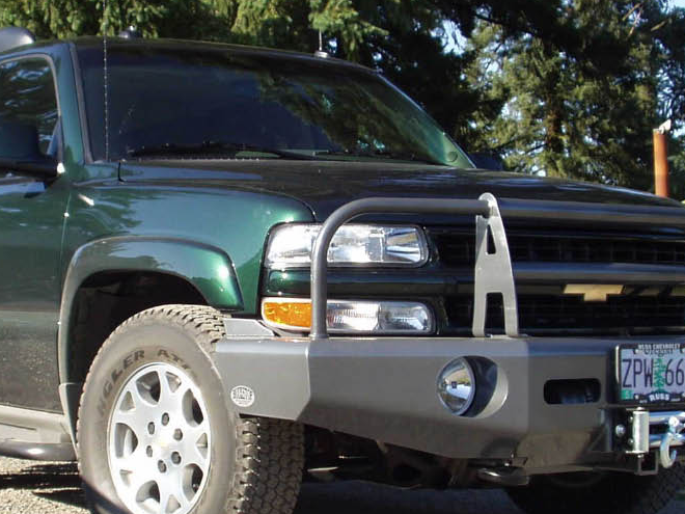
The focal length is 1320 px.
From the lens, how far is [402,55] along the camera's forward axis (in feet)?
55.3

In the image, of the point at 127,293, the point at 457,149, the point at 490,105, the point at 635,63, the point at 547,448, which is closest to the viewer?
the point at 547,448

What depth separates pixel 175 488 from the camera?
4385mm

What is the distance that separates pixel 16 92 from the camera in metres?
5.69

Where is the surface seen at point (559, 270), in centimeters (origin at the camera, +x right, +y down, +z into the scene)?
(69, 4, 427)

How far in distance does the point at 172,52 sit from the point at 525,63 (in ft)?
70.0

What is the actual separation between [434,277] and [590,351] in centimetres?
54

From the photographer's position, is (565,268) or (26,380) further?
(26,380)

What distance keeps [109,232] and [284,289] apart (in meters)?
0.90

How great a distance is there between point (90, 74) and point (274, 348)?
186 centimetres

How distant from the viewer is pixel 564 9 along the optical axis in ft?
65.6

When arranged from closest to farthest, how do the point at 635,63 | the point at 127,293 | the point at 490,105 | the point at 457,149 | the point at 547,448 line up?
the point at 547,448 → the point at 127,293 → the point at 457,149 → the point at 490,105 → the point at 635,63

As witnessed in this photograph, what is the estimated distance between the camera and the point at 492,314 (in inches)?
167

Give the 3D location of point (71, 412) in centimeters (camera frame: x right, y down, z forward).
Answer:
(-101, 58, 490)

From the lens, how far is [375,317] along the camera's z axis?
4.08m

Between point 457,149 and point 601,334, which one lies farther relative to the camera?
point 457,149

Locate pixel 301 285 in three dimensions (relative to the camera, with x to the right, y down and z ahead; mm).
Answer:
(-127, 87, 4092)

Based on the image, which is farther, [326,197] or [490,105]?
[490,105]

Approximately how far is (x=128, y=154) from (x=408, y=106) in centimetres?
169

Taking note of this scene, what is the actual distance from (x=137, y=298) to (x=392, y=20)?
8.52 meters

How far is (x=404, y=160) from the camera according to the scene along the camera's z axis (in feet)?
18.5

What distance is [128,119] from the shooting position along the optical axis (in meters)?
5.19

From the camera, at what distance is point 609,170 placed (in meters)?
28.0
